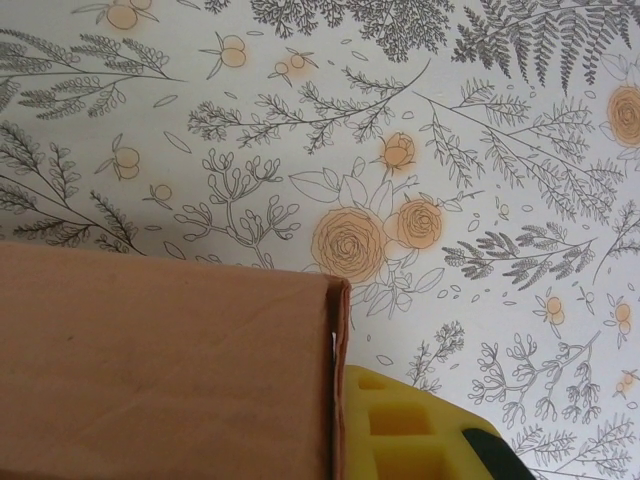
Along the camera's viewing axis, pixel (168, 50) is 0.171 meters out.
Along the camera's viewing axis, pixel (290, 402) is 0.068 meters out.
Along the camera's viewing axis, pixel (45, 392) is 0.068 meters out.
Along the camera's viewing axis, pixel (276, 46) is 0.185 meters out.
